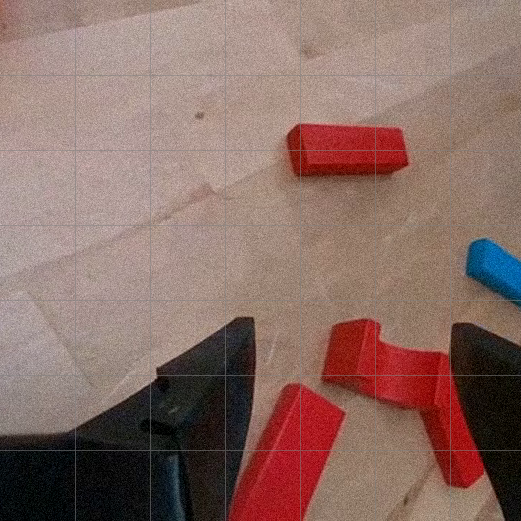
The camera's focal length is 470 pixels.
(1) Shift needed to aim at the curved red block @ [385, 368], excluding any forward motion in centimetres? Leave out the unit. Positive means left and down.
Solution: (-2.7, 7.8)
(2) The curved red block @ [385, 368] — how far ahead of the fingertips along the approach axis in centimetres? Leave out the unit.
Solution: 11.4
